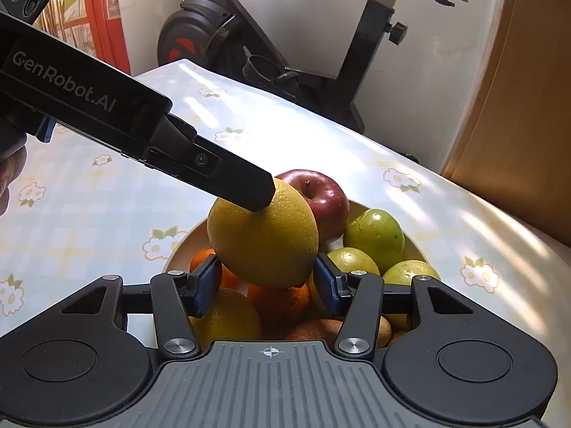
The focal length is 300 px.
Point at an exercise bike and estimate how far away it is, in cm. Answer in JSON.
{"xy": [213, 32], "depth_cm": 83.6}
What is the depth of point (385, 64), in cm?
86.5
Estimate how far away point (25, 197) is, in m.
0.27
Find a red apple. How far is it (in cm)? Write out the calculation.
Pixel: (324, 195)
Edges: (300, 169), (342, 234)
Apparent size = sqrt((342 - 300)^2 + (234 - 169)^2) = 77 px
Real size: about 5.6 cm
Distance = focal length * real size / apparent size = 300 * 5.6 / 77 = 21.8 cm
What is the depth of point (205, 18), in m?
0.83
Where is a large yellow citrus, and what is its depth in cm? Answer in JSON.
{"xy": [271, 245], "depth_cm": 12.1}
